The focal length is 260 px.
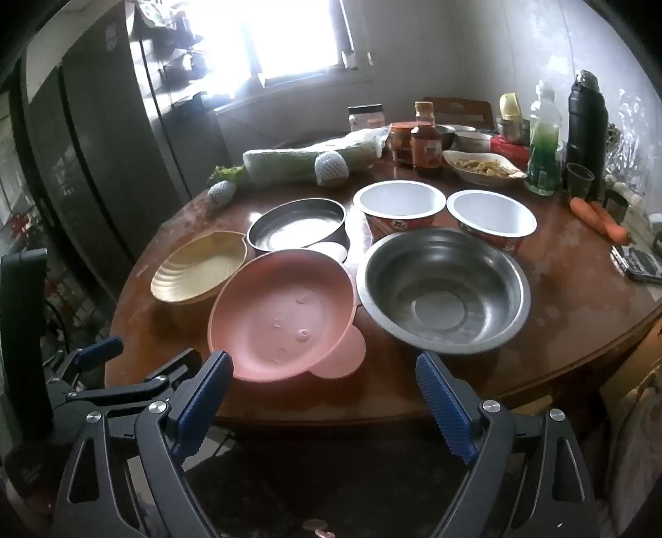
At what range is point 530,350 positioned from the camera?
163 mm

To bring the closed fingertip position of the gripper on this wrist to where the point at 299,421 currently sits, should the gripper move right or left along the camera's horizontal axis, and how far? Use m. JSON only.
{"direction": "left", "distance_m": 0.021}

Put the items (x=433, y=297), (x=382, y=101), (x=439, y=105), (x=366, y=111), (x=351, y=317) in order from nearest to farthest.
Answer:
(x=351, y=317), (x=433, y=297), (x=366, y=111), (x=439, y=105), (x=382, y=101)

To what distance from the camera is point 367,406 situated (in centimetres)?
16.7

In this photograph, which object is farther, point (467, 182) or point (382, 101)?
point (382, 101)

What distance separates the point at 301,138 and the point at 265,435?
1441 millimetres

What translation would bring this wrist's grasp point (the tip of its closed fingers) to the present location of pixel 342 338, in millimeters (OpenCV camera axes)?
(10, 3, 52)

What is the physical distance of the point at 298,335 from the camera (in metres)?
0.221

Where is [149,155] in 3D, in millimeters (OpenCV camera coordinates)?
(-692, -498, 730)

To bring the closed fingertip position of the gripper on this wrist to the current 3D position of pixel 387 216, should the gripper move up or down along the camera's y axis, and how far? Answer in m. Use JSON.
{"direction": "up", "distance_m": 0.104}

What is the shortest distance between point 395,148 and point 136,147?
3.141 ft

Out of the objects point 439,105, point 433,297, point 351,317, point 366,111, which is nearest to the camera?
point 351,317

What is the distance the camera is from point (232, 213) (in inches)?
18.51

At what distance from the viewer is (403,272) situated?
23.9cm

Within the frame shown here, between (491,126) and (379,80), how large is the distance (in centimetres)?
68.1

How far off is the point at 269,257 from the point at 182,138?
3.358 feet

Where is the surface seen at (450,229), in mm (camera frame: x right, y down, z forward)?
(124, -54, 232)

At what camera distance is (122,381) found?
0.684ft

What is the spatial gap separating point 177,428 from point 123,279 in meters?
1.603

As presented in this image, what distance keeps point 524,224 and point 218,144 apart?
148.3 cm

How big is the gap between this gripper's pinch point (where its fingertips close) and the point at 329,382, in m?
0.070

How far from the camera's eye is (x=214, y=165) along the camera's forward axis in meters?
1.157

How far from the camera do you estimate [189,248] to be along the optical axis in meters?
0.351

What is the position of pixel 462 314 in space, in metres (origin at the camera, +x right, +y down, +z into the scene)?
(0.122, 0.028, 0.207)

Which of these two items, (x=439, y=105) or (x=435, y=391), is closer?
(x=435, y=391)

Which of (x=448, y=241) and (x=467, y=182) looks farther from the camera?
(x=467, y=182)

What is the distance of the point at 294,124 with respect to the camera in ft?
4.156
